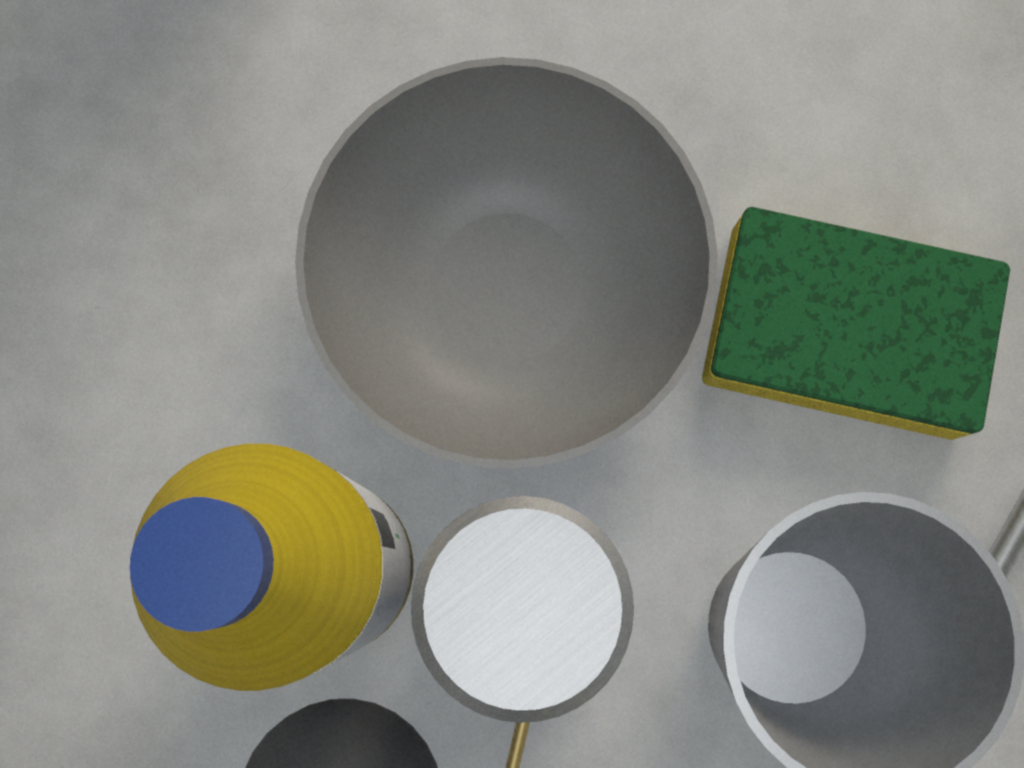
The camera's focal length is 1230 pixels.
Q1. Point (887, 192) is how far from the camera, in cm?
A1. 50.5 centimetres or so.

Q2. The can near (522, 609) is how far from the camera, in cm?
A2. 35.9 centimetres or so.

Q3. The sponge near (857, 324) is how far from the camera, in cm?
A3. 46.8 centimetres or so.

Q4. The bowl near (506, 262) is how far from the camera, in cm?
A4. 49.6 centimetres or so.

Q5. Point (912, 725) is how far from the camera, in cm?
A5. 40.4 centimetres or so.

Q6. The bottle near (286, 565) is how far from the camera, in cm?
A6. 30.3 centimetres or so.

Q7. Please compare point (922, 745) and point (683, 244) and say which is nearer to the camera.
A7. Looks like point (922, 745).

